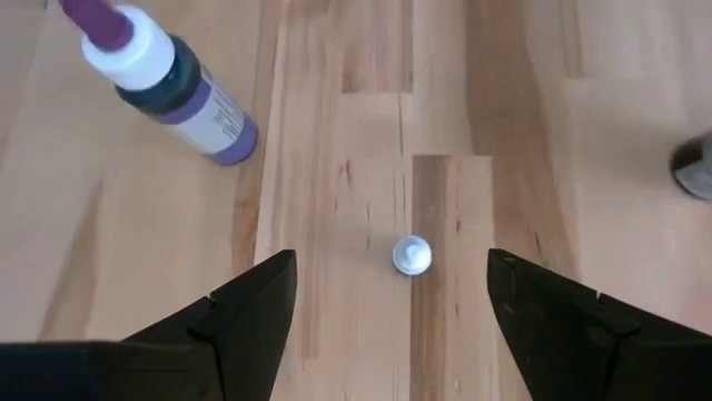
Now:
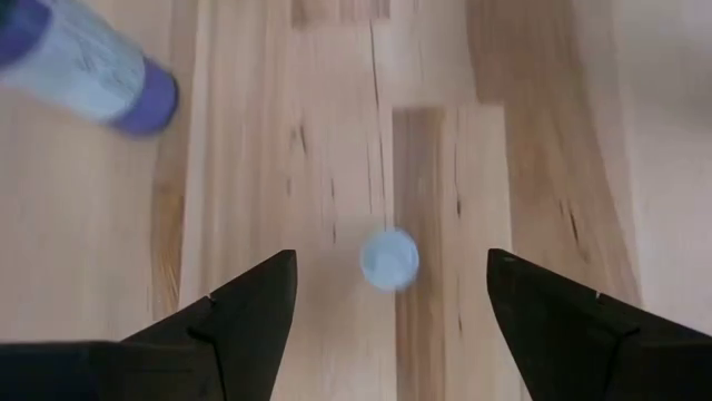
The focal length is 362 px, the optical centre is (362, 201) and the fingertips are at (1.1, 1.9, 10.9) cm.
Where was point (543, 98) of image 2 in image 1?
[519, 154]
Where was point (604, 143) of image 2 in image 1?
[560, 187]
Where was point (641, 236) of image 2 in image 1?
[583, 251]
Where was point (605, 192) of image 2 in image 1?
[560, 220]
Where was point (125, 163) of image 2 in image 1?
[214, 183]
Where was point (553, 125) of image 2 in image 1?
[525, 172]
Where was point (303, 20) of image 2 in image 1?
[351, 90]
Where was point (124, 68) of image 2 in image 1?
[234, 121]
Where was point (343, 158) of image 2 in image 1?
[376, 188]
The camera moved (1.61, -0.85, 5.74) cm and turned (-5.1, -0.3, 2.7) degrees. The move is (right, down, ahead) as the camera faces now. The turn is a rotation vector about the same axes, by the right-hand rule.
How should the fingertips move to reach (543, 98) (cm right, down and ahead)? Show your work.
Same point in image 1: (519, 154)
Lens distortion: small
Without the rotation = (519, 154) rotated by (5.1, 0.3, -2.7) degrees = (521, 113)
Parallax in x = 521 - 543 = -22 px
Pixels from centre = 521 - 362 = 159 px
Depth = (focal length · move right - pixels from centre · move ahead) / parallax = (362 · 1.61 - 159 · 5.74) / (-22) = (582.82 - 912.66) / (-22) = -329.84 / (-22) = 15.0 cm
Right of the camera = (x - centre x) · depth / focal length = (543 - 362) · 15.0 / 362 = 7.5 cm
Down from the camera = (y - centre y) · depth / focal length = (98 - 201) · 15.0 / 362 = -4.3 cm
Offset = (right, down, depth) - fingertips = (7.5, -4.3, 15.0) - (1.1, 1.9, 10.9) = (6.4, -6.2, 4.1) cm
Would the fingertips close on that exact spot? no
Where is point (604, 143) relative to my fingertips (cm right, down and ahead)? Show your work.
Same point in image 1: (560, 187)
Lens distortion: small
Without the rotation = (560, 187) rotated by (5.1, 0.3, -2.7) degrees = (563, 145)
Parallax in x = 563 - 604 = -41 px
Pixels from centre = 563 - 362 = 201 px
Depth = (focal length · move right - pixels from centre · move ahead) / parallax = (362 · 1.61 - 201 · 5.74) / (-41) = (582.82 - 1153.74) / (-41) = -570.92 / (-41) = 13.9 cm
Right of the camera = (x - centre x) · depth / focal length = (604 - 362) · 13.9 / 362 = 9.3 cm
Down from the camera = (y - centre y) · depth / focal length = (143 - 201) · 13.9 / 362 = -2.2 cm
Offset = (right, down, depth) - fingertips = (9.3, -2.2, 13.9) - (1.1, 1.9, 10.9) = (8.2, -4.1, 3.0) cm
Would the fingertips close on that exact spot? no
